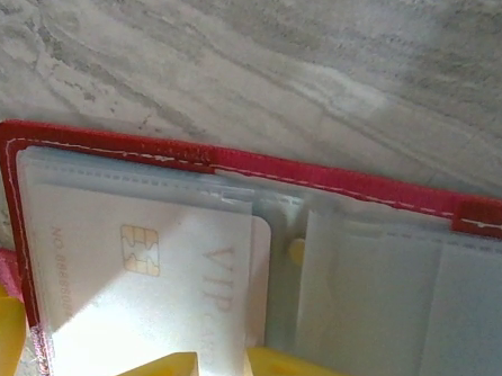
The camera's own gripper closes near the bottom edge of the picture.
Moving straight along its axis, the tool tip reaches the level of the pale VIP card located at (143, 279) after 1.0 cm.
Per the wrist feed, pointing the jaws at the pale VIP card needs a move up.
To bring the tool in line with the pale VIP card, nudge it left.
